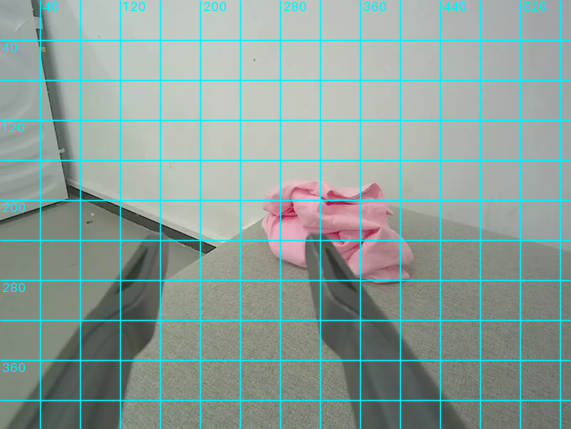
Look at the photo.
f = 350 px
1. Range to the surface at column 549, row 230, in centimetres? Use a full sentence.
In camera coordinates, the surface at column 549, row 230 has a depth of 63.5 centimeters.
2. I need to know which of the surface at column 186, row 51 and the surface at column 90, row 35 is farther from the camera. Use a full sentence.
Of the surface at column 186, row 51 and the surface at column 90, row 35, the one sitting further away is the surface at column 90, row 35.
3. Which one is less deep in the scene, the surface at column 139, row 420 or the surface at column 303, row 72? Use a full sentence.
Of the surface at column 139, row 420 and the surface at column 303, row 72, the one in front from the camera's view is the surface at column 139, row 420.
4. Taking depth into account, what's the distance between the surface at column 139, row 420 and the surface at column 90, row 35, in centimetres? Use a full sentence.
The surface at column 139, row 420 and the surface at column 90, row 35 are 120.6 centimeters apart.
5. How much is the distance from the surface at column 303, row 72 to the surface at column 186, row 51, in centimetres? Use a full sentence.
The distance from the surface at column 303, row 72 to the surface at column 186, row 51 is 34.5 centimeters.
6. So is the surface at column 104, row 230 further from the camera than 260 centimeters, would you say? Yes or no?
no
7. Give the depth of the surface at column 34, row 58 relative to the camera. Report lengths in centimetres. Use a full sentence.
The picture puts the surface at column 34, row 58 at a depth of 113.5 centimeters.
